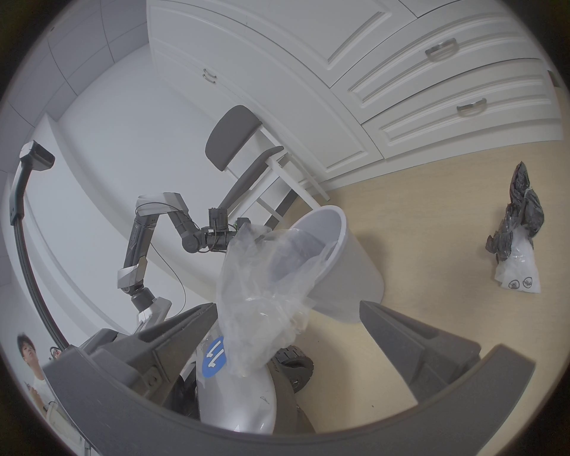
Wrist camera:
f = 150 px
Depth to the surface at [297, 203], please. I need it in cm. Reply in plain English.
=> Seen from the camera, the surface at [297, 203] lies at a depth of 135.1 cm.
Depth to the surface at [203, 160], please. I need it in cm. Reply in plain English.
=> Seen from the camera, the surface at [203, 160] lies at a depth of 113.2 cm.
Depth to the surface at [218, 99], please. I need it in cm. Reply in plain English.
=> Seen from the camera, the surface at [218, 99] lies at a depth of 77.0 cm.
Depth to the surface at [321, 172], please. I need it in cm. Reply in plain English.
=> Seen from the camera, the surface at [321, 172] lies at a depth of 89.9 cm.
Depth to the surface at [175, 188], please. I need it in cm. Reply in plain English.
=> Seen from the camera, the surface at [175, 188] lies at a depth of 104.8 cm.
Depth to the surface at [337, 317], please. I need it in cm. Reply in plain English.
=> Seen from the camera, the surface at [337, 317] lies at a depth of 31.7 cm.
Distance of the surface at [188, 186] from camera < 70 cm?
=> no
